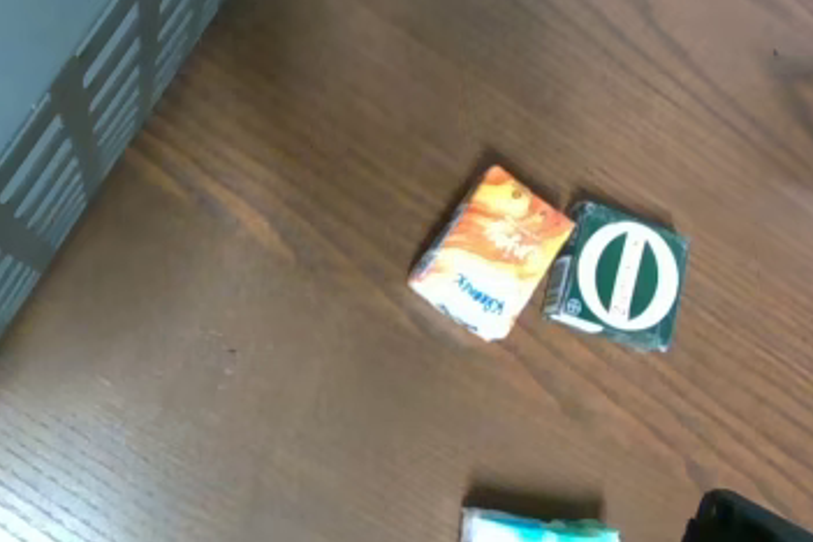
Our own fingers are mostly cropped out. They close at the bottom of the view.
- How far is the grey basket @ (24, 82) in front of your fingers, counting only the direction they point? Measure in cm.
- around 10.6 centimetres
- Give the distance from the end effector fingertips to the orange packet @ (482, 267). Measure in cm.
- around 28.8 centimetres
- Sideways adjustment for the grey basket @ (24, 82)? Measure in cm.
- 6.8 centimetres left
